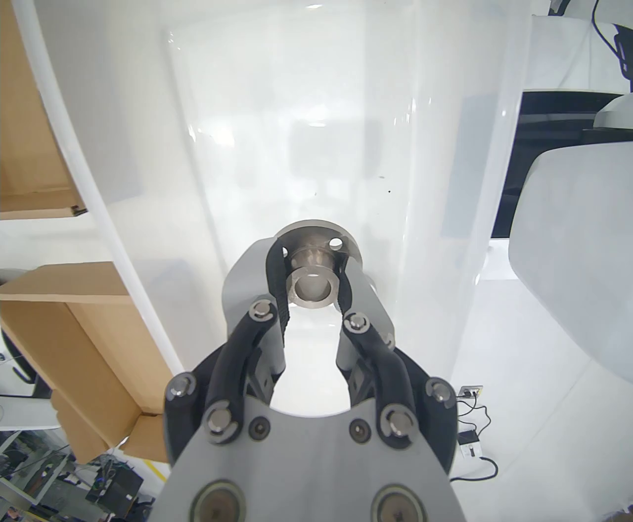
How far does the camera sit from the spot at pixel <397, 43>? 14.5 cm
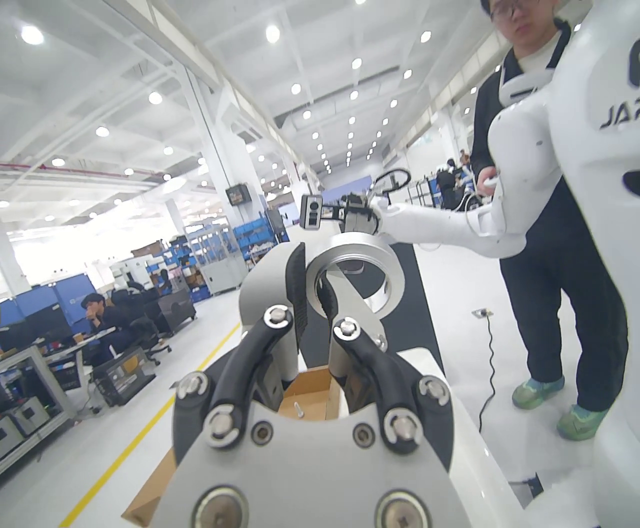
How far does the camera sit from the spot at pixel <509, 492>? 28.8 cm
